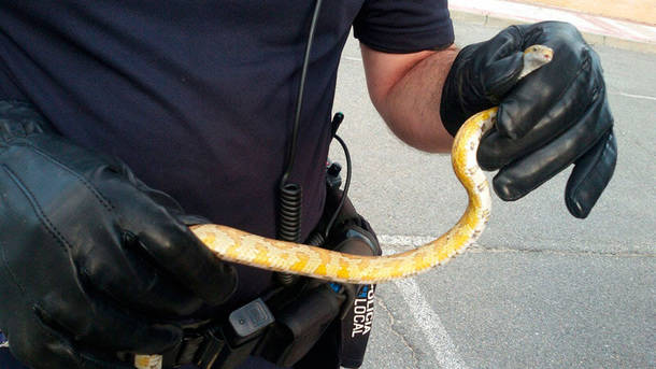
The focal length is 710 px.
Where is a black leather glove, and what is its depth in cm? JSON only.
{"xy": [538, 112], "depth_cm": 54.1}
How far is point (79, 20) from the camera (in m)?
0.52
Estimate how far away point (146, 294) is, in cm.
48.3
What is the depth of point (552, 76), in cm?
53.9
